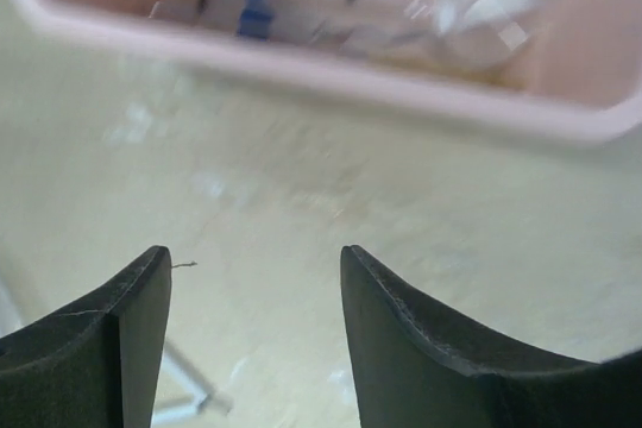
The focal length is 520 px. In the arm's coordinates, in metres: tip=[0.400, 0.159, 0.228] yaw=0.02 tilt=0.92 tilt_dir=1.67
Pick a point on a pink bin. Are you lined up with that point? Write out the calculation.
Pink bin: pixel (602, 63)
Where the gripper would land if lowered vertically: (291, 229)
Gap right in the picture ≈ 0.152 m
Gap up in the picture ≈ 0.081 m
Picture right, in the arm's axes = (cos(yaw), sin(yaw)) = (cos(0.02), sin(0.02)) = (1.000, 0.020)
Picture up, in the arm's axes = (-sin(yaw), cos(yaw)) = (-0.020, 1.000)
Move = gap right × picture right + gap up × picture up = 0.152 × (1.000, 0.020) + 0.081 × (-0.020, 1.000) = (0.150, 0.084) m
Target = tip + move = (0.400, 0.159) + (0.150, 0.084) = (0.550, 0.243) m
Distance to move = √(0.150² + 0.084²) = 0.172 m
Lined up (within 0.02 m)? 0.172 ≥ 0.02, so no
